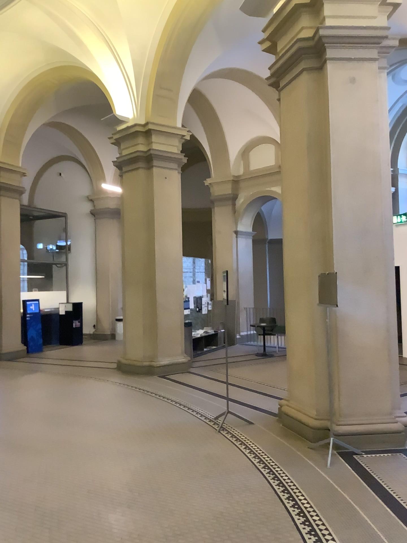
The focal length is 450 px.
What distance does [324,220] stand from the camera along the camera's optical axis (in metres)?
4.70

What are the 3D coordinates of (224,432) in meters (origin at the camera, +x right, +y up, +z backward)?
(0.24, -1.81, -4.89)

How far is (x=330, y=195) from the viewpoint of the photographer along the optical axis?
4617mm

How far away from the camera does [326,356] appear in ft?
15.2

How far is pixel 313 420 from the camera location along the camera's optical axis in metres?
4.75

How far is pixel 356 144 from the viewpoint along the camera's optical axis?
4680 millimetres

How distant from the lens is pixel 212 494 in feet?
11.4

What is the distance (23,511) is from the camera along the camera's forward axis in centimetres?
329

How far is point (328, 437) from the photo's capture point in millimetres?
4449

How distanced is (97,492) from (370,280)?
10.5 ft

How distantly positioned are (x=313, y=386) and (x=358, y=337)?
72 centimetres

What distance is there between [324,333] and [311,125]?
7.27 feet

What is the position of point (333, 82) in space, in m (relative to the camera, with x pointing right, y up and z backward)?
(1.36, 1.90, -4.70)

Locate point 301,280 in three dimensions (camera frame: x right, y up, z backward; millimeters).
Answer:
(1075, -157, -4934)

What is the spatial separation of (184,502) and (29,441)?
2.15 meters

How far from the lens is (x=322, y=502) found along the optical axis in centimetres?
332
